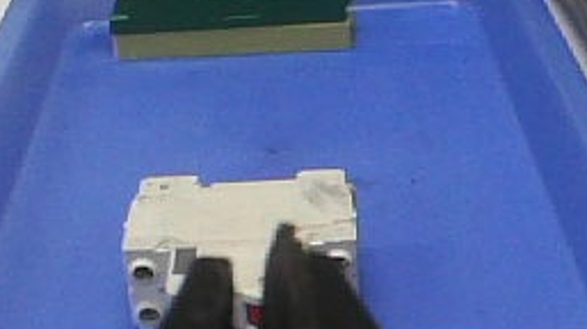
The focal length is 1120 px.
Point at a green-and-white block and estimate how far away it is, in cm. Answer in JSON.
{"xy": [222, 5], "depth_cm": 54.5}
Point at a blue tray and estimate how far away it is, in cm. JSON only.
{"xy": [288, 154], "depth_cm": 47.1}
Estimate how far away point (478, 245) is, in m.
0.406
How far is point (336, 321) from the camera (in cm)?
10.2
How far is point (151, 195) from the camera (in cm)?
38.6
